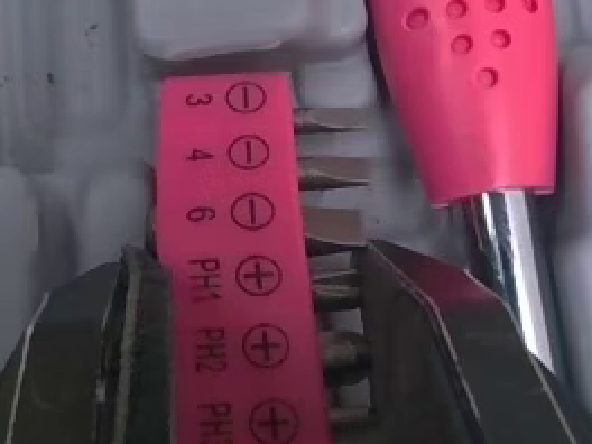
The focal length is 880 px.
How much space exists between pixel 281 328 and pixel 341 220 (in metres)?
0.015

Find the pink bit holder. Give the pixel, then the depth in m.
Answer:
[243,294], 0.098 m

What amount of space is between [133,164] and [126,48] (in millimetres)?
16

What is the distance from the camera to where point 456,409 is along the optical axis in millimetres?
70

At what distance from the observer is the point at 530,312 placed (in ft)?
0.331

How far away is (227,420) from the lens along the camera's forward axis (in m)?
0.095

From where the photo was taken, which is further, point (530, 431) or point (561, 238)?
point (561, 238)

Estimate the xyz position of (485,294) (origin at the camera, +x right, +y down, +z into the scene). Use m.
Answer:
(0.018, 0.007, 0.085)

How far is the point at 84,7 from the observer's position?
11.5 cm

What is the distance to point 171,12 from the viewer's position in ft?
0.345

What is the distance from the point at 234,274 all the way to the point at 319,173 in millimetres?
16

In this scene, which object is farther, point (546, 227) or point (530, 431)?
point (546, 227)

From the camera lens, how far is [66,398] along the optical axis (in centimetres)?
6.7

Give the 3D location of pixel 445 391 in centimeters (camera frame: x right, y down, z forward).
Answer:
(1.2, 1.3, 7.2)

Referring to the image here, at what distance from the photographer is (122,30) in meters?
0.112

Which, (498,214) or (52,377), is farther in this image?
(498,214)

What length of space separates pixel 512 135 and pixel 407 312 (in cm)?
2.8

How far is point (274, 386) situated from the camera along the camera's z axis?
0.096 m
